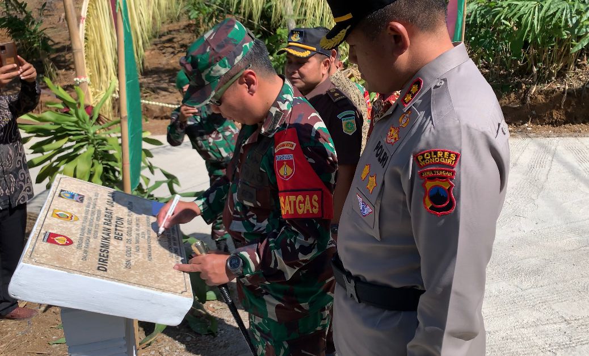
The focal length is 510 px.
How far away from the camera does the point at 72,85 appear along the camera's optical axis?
9.62 metres

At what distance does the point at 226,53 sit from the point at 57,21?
1410 centimetres

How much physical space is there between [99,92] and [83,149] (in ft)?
3.71

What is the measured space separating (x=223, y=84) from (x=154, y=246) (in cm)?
58

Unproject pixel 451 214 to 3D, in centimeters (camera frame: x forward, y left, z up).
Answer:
(102, -32, -7)

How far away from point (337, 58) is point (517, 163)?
9.97ft

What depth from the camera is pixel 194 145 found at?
365 cm

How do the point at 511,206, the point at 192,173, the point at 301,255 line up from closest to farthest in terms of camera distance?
the point at 301,255
the point at 511,206
the point at 192,173

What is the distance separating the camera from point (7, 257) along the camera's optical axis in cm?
332

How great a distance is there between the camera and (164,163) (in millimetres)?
6102

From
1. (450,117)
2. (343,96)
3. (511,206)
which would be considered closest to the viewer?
(450,117)

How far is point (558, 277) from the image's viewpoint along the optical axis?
3482mm

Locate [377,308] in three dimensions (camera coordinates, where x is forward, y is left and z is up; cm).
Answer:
(131, -21, -33)

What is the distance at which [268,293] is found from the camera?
194 cm

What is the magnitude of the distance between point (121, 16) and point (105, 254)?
134 centimetres

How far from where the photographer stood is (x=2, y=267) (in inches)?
132

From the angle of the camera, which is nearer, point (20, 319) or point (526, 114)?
point (20, 319)

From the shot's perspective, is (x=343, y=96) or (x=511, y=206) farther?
(x=511, y=206)

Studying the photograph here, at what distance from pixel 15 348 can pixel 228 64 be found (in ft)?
7.79

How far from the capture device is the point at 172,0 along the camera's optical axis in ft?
25.9

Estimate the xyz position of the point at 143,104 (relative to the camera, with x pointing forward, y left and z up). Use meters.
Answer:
(8.32, 2.46, 1.20)

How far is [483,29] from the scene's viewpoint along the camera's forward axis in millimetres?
6961

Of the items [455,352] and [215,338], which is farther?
[215,338]
